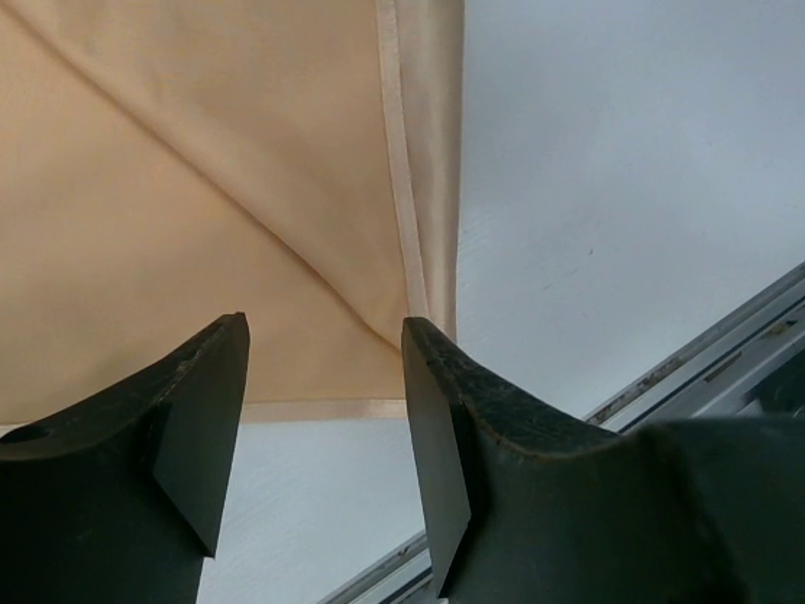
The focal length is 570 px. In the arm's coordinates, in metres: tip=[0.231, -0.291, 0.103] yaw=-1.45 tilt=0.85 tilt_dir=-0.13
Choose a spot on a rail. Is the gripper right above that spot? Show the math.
Rail: at (734, 336)
Spot straight below the gripper: (270, 286)
Offset right in the picture ≈ 0.265 m
Offset up in the picture ≈ -0.039 m
Picture right, in the arm's axes = (cos(yaw), sin(yaw)) = (cos(-1.45), sin(-1.45)) = (0.121, -0.993)
Picture up, in the arm's axes = (-sin(yaw), cos(yaw)) = (0.993, 0.121)
Move = offset right × picture right + offset up × picture up = 0.265 × (0.121, -0.993) + (-0.039) × (0.993, 0.121) = (-0.007, -0.268) m
Target = tip + move = (0.231, -0.291) + (-0.007, -0.268) = (0.224, -0.559) m
Distance to move = √((-0.007)² + (-0.268)²) = 0.268 m
Lined up (within 0.02 m)? 0.268 ≥ 0.02, so no
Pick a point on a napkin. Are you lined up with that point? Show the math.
Napkin: at (168, 155)
Spot straight below the gripper: (270, 286)
Offset right in the picture ≈ -0.040 m
Offset up in the picture ≈ 0.053 m
Picture right, in the arm's axes = (cos(yaw), sin(yaw)) = (cos(-1.45), sin(-1.45)) = (0.121, -0.993)
Picture up, in the arm's axes = (-sin(yaw), cos(yaw)) = (0.993, 0.121)
Move = offset right × picture right + offset up × picture up = -0.040 × (0.121, -0.993) + 0.053 × (0.993, 0.121) = (0.048, 0.046) m
Target = tip + move = (0.231, -0.291) + (0.048, 0.046) = (0.279, -0.245) m
Distance to move = √(0.048² + 0.046²) = 0.066 m
Lined up (within 0.02 m)? 0.066 ≥ 0.02, so no
